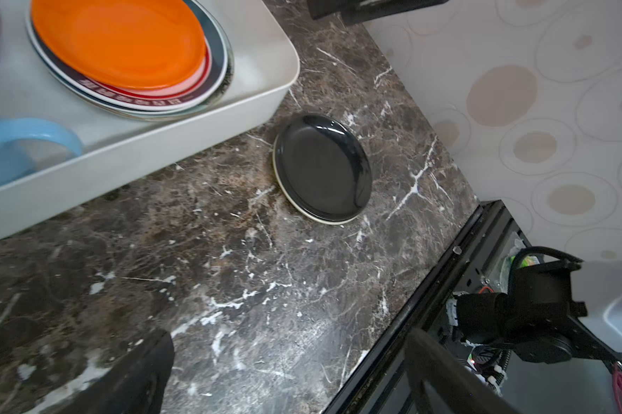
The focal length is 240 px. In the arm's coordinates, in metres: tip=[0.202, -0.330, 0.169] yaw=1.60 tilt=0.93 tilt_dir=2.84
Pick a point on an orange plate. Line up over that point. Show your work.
Orange plate: at (130, 43)
Where the gripper would land: (219, 328)
Error right in the image ≈ -0.127 m
Error up in the image ≈ 0.269 m
Image right, in the arm's axes = (cos(yaw), sin(yaw)) = (cos(1.60), sin(1.60)) = (-0.029, 1.000)
Image up, in the arm's axes = (-sin(yaw), cos(yaw)) = (-1.000, -0.029)
Move = error right × image right + error up × image up = -0.127 × (-0.029, 1.000) + 0.269 × (-1.000, -0.029) = (-0.265, -0.135) m
Target = tip + move = (0.202, -0.330) + (-0.265, -0.135) = (-0.063, -0.465) m
Length of the move = √((-0.265)² + (-0.135)²) = 0.297 m
Lined up before moving (within 0.02 m)? 0.297 ≥ 0.02, so no
